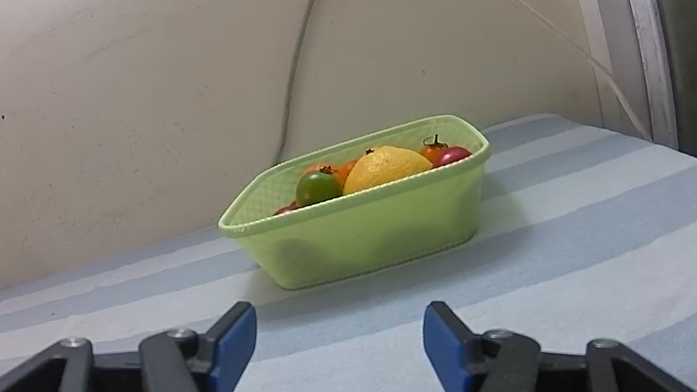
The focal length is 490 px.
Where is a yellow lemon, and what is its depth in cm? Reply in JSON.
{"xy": [383, 165], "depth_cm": 29.2}
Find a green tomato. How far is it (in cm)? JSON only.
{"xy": [318, 186], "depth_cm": 31.1}
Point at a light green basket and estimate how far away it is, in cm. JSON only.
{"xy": [427, 212], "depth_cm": 27.4}
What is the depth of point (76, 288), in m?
0.474
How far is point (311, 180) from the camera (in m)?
0.313
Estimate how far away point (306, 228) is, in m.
0.277
